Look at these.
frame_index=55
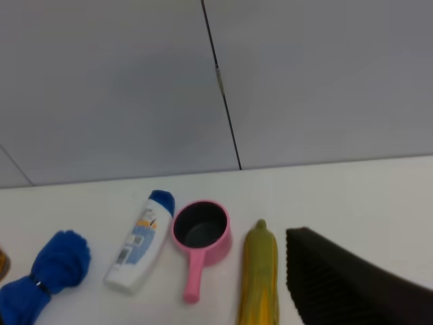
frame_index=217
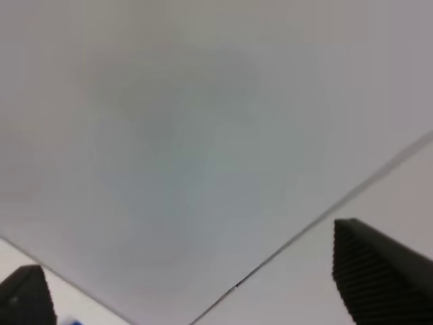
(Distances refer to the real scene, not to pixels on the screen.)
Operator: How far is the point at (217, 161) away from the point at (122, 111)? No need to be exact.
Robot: 7 cm
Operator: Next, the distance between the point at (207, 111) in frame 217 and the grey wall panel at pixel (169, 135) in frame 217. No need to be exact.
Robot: 3 cm
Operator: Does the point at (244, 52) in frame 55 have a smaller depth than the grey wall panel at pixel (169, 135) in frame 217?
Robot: no
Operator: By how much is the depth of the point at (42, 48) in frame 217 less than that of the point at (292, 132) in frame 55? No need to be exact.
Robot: 37 cm
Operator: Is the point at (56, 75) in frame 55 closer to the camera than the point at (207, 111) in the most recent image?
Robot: no
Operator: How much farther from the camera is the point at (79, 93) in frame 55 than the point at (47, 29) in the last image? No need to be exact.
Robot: 37 cm
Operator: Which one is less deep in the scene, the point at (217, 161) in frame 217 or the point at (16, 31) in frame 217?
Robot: the point at (16, 31) in frame 217
